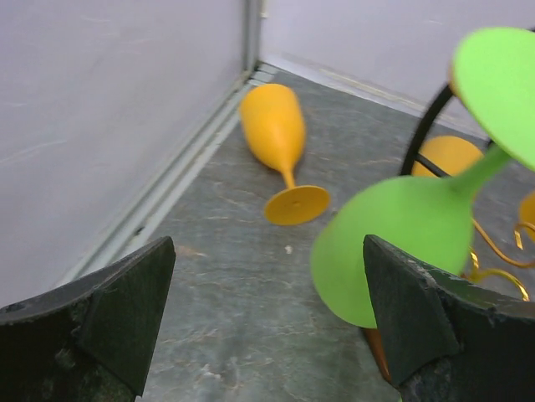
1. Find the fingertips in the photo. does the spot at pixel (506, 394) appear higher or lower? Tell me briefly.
The spot at pixel (506, 394) is lower in the photo.
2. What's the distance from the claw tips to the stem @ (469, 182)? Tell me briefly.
Around 9.1 centimeters, I'd say.
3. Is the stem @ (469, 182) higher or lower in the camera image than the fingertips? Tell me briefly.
The stem @ (469, 182) is higher in the camera image.
